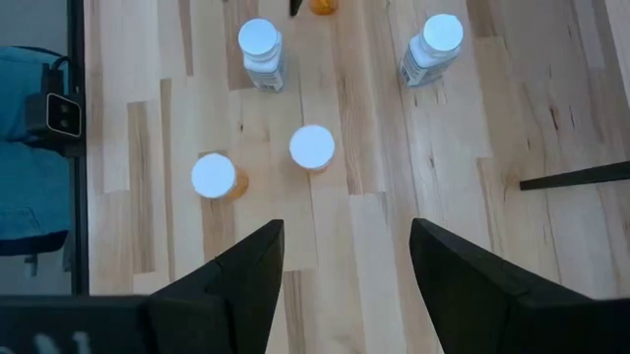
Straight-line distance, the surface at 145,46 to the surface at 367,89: 29cm.
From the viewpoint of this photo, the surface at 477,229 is 37cm away.
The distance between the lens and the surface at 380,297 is 36cm.
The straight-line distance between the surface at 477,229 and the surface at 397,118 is 16cm.
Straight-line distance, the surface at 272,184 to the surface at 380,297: 18cm.
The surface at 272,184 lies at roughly 38cm from the camera.
